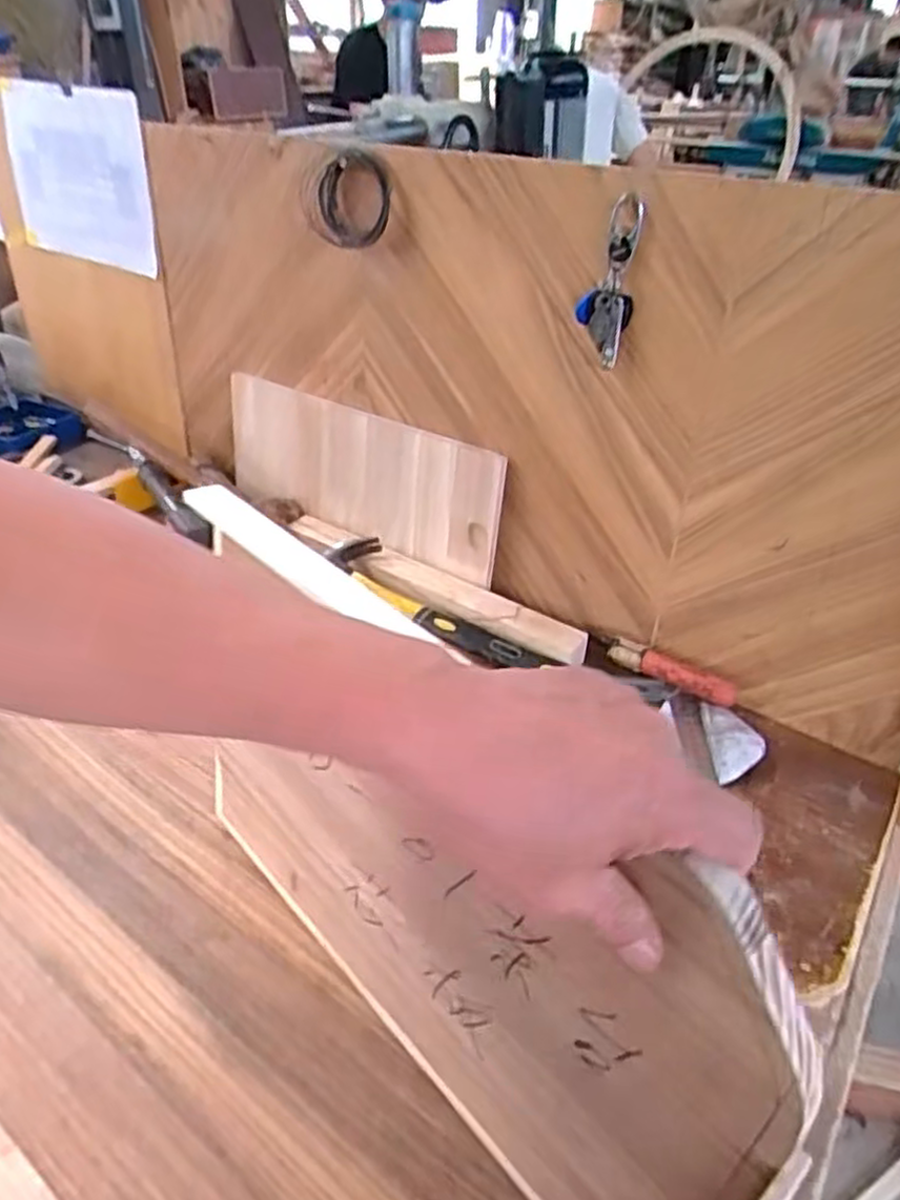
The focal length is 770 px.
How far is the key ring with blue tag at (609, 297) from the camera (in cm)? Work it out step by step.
Edges: (642, 201), (592, 344)
Real size: about 13.8 cm
Size in the image = sqrt((642 - 592)^2 + (344 - 201)^2) = 151 px
Distance = focal length * real size / size in the image = 770 * 13.8 / 151 = 70.4 cm
